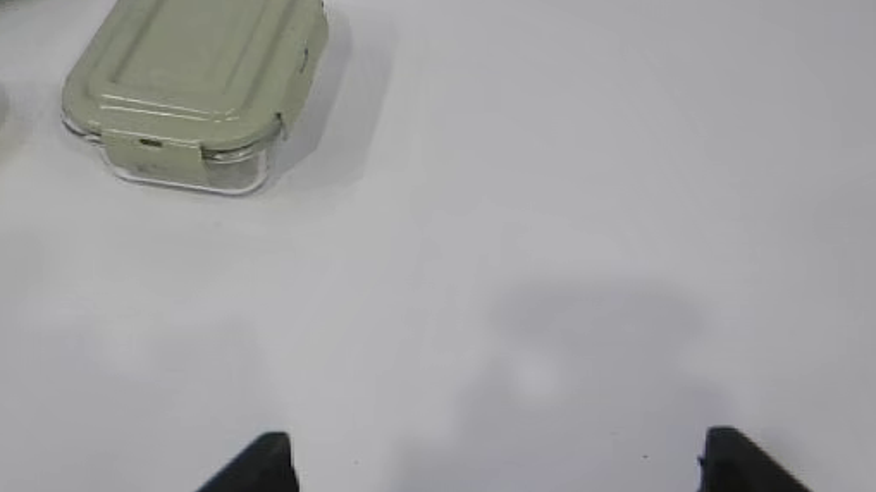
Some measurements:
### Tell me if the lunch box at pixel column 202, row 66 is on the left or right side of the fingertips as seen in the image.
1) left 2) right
1

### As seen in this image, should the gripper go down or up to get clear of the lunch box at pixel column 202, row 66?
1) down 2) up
1

